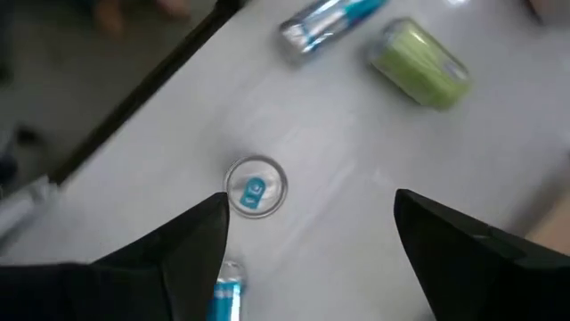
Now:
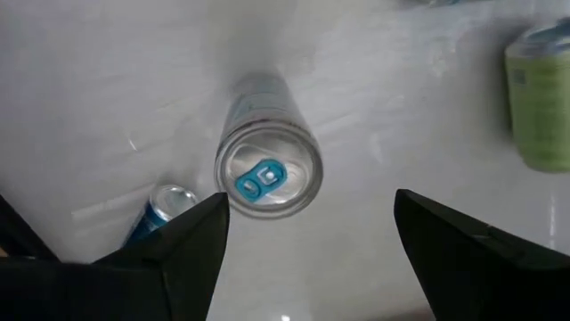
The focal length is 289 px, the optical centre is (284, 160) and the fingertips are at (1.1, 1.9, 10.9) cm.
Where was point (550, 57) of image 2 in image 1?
[390, 47]
